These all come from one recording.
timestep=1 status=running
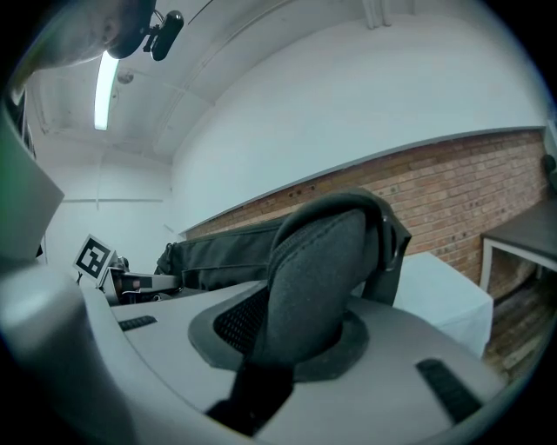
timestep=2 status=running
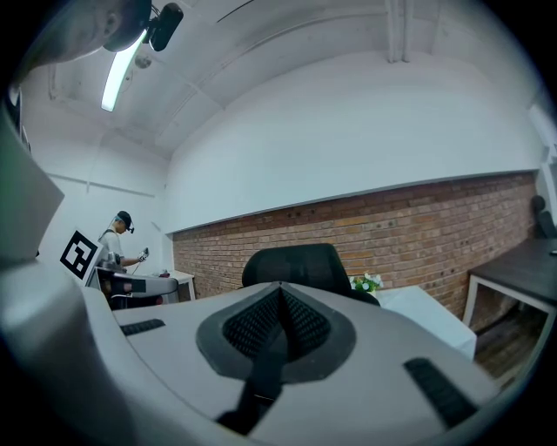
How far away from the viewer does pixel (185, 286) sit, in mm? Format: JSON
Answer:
{"estimate_mm": 1671}
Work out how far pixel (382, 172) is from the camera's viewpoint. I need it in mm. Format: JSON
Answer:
{"estimate_mm": 644}
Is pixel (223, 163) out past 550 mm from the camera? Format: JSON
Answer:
{"estimate": true}
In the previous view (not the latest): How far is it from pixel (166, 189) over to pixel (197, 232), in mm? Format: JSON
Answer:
{"estimate_mm": 1222}
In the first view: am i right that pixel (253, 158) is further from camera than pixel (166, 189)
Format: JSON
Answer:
{"estimate": false}
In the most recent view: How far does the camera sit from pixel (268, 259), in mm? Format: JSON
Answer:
{"estimate_mm": 447}
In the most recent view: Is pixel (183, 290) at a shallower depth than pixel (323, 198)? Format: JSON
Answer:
{"estimate": false}
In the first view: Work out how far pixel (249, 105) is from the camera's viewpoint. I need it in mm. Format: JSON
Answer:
{"estimate_mm": 1035}
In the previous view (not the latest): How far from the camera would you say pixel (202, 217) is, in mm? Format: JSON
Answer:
{"estimate_mm": 1532}
